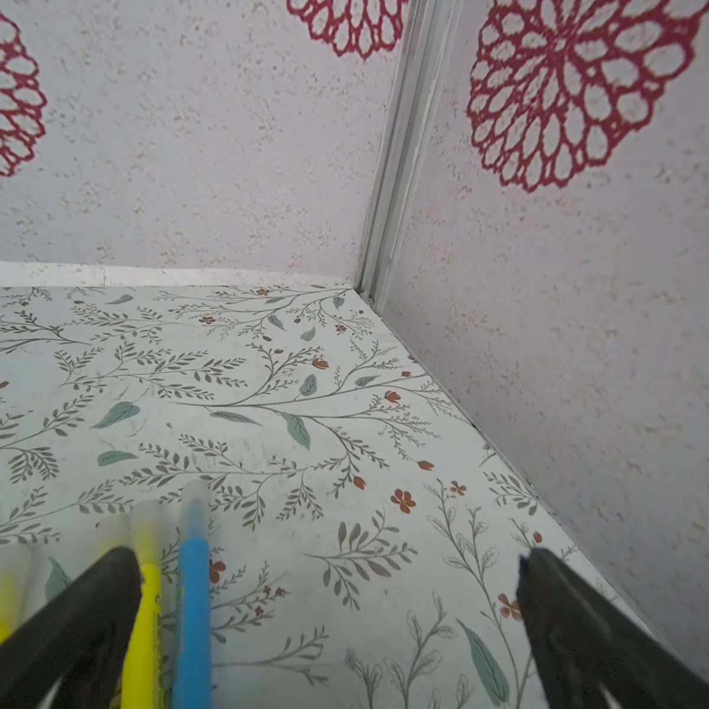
> If the end effector should aim straight at the blue pen near <191, 675>, what in-plane move is needed? Round it.
left by 6cm / down by 10cm
> If the end effector should aim straight at the yellow pen near <144, 651>, what in-plane move is needed? Round it.
left by 8cm / down by 9cm
> What is the current distance between the fingertips and the whitish translucent pen cap near <148, 523>? Round it.
16cm
> How much more forward travel do the fingers need to be level with the blue pen near <191, 675>? Round it.
3cm
> Forward distance along the approach axis, fingertips to the yellow pen near <144, 651>? Round it.
3cm
